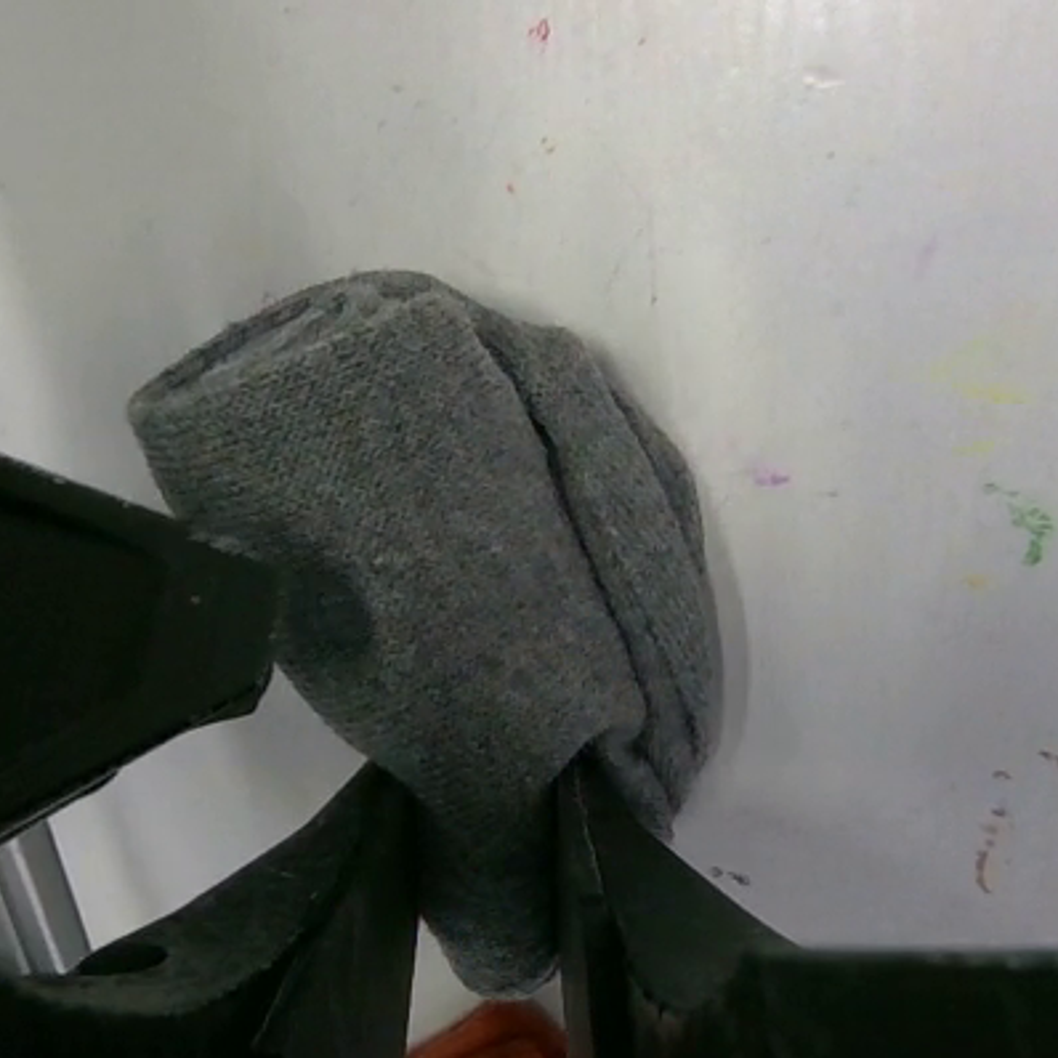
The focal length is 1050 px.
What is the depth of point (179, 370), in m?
0.114
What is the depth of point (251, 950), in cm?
7.6
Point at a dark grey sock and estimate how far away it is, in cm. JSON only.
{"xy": [479, 519], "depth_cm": 11.7}
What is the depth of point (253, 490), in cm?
11.0
